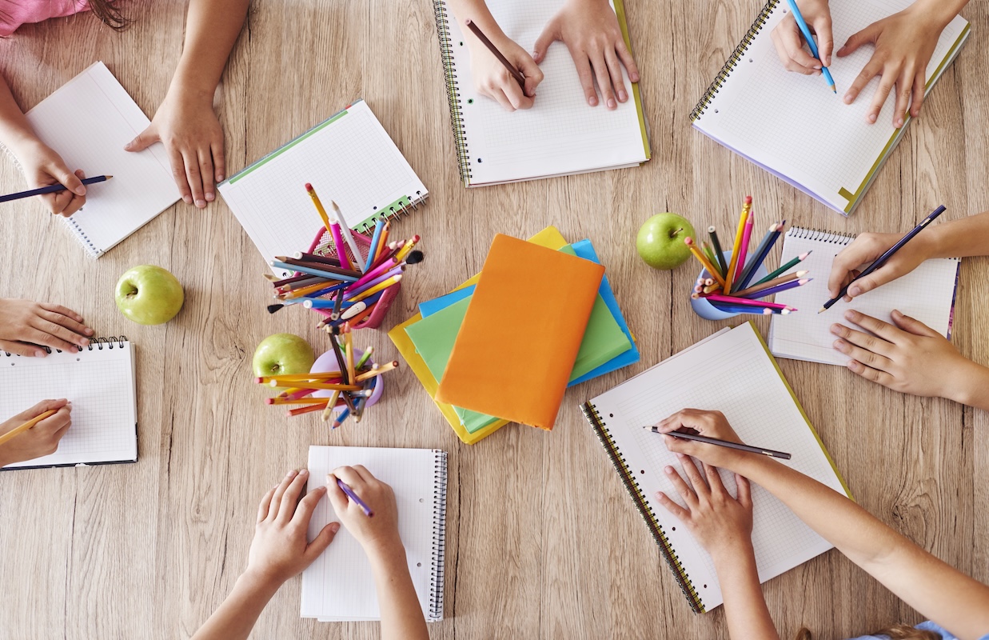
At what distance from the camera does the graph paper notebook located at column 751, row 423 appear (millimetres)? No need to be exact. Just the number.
926
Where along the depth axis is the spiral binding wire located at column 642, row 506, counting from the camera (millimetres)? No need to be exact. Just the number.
922
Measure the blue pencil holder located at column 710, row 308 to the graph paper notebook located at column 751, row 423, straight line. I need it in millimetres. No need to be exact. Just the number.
157
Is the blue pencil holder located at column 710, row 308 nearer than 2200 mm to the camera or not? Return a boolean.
True
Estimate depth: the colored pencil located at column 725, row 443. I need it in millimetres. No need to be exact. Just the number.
841
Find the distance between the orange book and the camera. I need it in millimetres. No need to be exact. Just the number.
858
